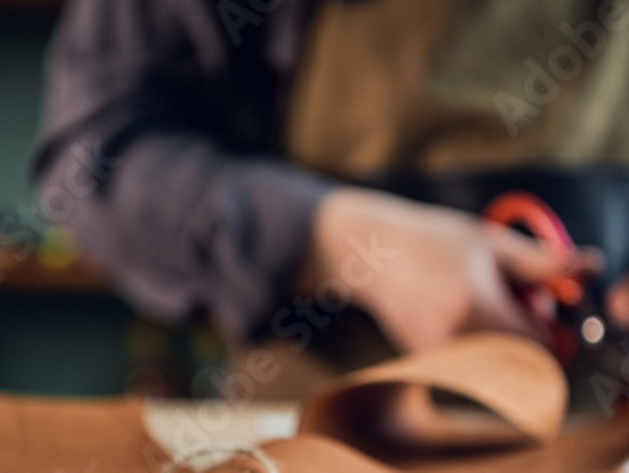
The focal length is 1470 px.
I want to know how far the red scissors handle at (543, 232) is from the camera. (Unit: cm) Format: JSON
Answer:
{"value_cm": 96.9}
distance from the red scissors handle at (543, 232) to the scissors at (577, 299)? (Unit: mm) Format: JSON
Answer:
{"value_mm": 85}
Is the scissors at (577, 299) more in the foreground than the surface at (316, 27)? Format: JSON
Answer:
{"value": true}
